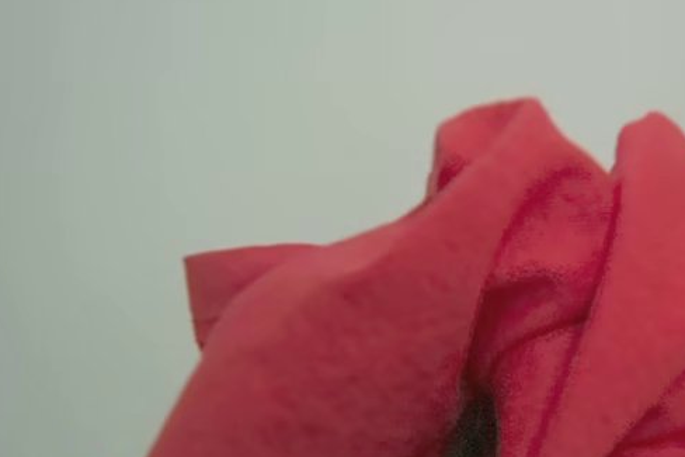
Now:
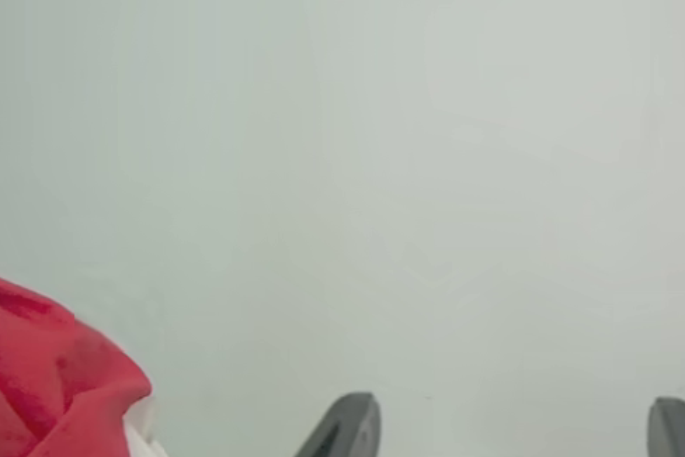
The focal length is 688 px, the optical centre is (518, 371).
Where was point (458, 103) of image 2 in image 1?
[147, 229]
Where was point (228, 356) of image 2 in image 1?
out of view
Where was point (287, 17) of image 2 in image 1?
out of view
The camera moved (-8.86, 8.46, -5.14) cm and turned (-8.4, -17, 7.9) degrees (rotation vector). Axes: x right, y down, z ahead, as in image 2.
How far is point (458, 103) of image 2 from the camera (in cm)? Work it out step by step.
In image 1: (147, 229)
Lens distortion: small
Corrected for the turn = (147, 229) rotated by (8.4, 17, -7.9) degrees = (351, 177)
Parallax in x = 351 - 458 = -107 px
Pixels from centre = 351 - 518 = -167 px
Depth = (focal length × move right - pixels from centre × move ahead) / parallax = (688 × (-8.86) - (-167) × (-5.14)) / (-107) = (-6095.68 - 858.38) / (-107) = -6954.06 / (-107) = 65.0 cm
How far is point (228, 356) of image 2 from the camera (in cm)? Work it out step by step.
In image 1: out of view, so can't triangulate
Depth ≈ 80.2 cm
